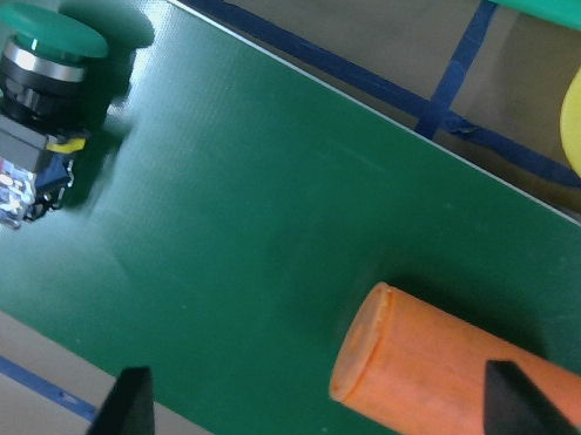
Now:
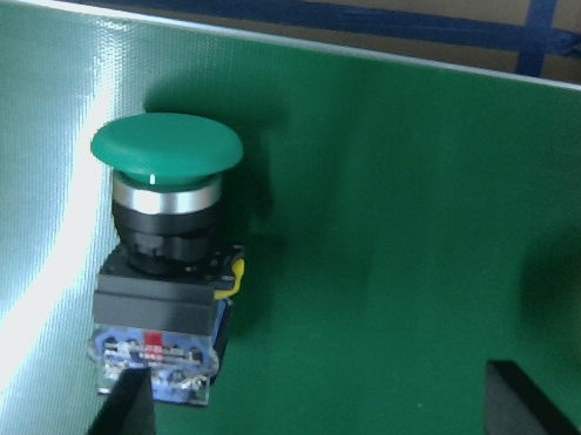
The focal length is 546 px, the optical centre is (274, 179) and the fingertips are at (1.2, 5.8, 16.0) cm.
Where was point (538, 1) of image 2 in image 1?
[444, 86]
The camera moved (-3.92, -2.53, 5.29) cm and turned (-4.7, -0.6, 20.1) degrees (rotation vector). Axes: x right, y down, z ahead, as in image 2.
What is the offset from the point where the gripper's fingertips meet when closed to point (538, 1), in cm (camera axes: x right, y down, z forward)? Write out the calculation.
Same point in image 1: (444, 86)
Lens distortion: small
With the camera's turn undone = (444, 86) rotated by (4.7, 0.6, -20.1) degrees = (403, -16)
Disparity in x = 403 - 538 = -135 px
Pixels from centre = 403 - 274 = 129 px
Depth = (focal length * move right - pixels from centre * move ahead) / disparity = (546 * (-3.92) - 129 * 5.29) / (-135) = (-2140.32 - 682.41) / (-135) = -2822.73 / (-135) = 20.9 cm
Right of the camera = (x - centre x) * depth / focal length = (538 - 274) * 20.9 / 546 = 10.1 cm
Down from the camera = (y - centre y) * depth / focal length = (1 - 179) * 20.9 / 546 = -6.8 cm
From the fingertips = (right, down, depth) - fingertips = (10.1, -6.8, 20.9) - (1.2, 5.8, 16.0) = (8.9, -12.6, 4.9) cm
Between the fingers? no
